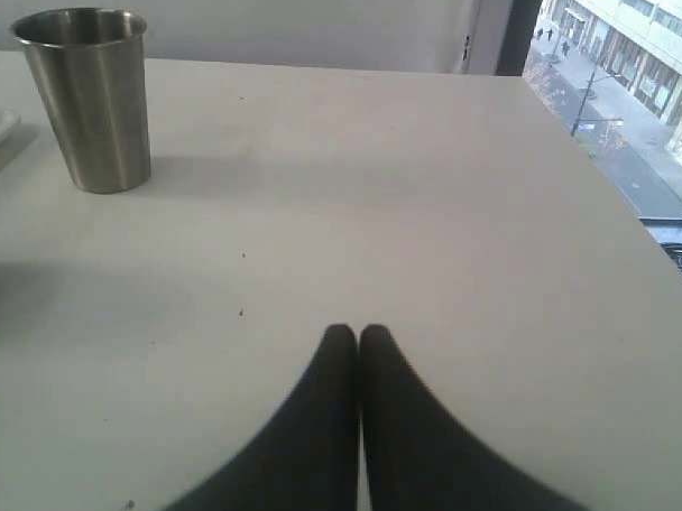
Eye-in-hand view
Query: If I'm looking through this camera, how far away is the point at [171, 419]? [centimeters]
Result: Roughly 27.6 centimeters.
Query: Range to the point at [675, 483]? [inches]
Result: Around 10.6 inches.
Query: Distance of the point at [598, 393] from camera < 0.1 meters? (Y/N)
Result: N
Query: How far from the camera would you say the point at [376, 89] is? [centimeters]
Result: That's 66.1 centimeters.
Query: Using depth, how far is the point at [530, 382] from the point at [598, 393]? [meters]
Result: Just about 0.037 meters.
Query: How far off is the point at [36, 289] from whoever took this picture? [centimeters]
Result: It's roughly 34.1 centimeters from the lens.
